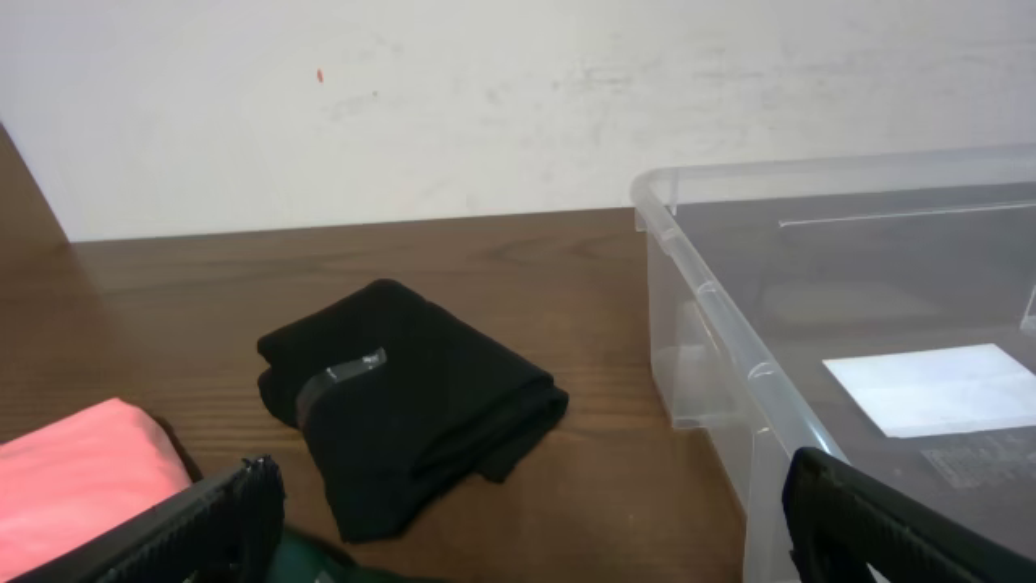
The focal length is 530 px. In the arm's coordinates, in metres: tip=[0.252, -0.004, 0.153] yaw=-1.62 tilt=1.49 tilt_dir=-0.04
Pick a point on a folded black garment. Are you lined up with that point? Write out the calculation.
Folded black garment: pixel (413, 405)
Where the gripper would land if lowered vertically: below the image
Offset right in the image ≈ -0.063 m
Offset up in the image ≈ 0.145 m
Image right, in the arm's axes = (cos(yaw), sin(yaw)) = (cos(-1.62), sin(-1.62)) = (-0.049, -0.999)
Image up, in the arm's axes = (-sin(yaw), cos(yaw)) = (0.999, -0.049)
Move = offset right × image right + offset up × image up = -0.063 × (-0.049, -0.999) + 0.145 × (0.999, -0.049) = (0.148, 0.056) m
Target = tip + move = (0.252, -0.004) + (0.148, 0.056) = (0.400, 0.052) m
Distance to move = √(0.148² + 0.056²) = 0.158 m
Lined up (within 0.02 m)? 0.158 ≥ 0.02, so no
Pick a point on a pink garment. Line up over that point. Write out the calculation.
Pink garment: pixel (81, 478)
Where the gripper would land if lowered vertically: below the image
Offset right in the image ≈ -0.241 m
Offset up in the image ≈ 0.120 m
Image right, in the arm's axes = (cos(yaw), sin(yaw)) = (cos(-1.62), sin(-1.62)) = (-0.049, -0.999)
Image up, in the arm's axes = (-sin(yaw), cos(yaw)) = (0.999, -0.049)
Move = offset right × image right + offset up × image up = -0.241 × (-0.049, -0.999) + 0.120 × (0.999, -0.049) = (0.132, 0.235) m
Target = tip + move = (0.252, -0.004) + (0.132, 0.235) = (0.384, 0.231) m
Distance to move = √(0.132² + 0.235²) = 0.270 m
Lined up already (within 0.02 m)? 0.270 ≥ 0.02, so no
